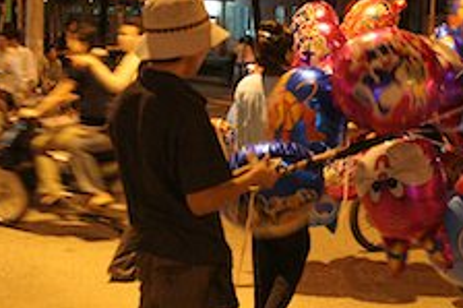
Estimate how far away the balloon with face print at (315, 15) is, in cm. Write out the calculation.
Endpoints: (290, 21), (338, 16)
Physical size ≈ 30.7 cm
Apparent size = sqrt((338 - 290)^2 + (21 - 16)^2) = 48 px
Focal length ≈ 1150 px
Depth = focal length * physical size / apparent size = 1150 * 30.7 / 48 = 735.5 cm
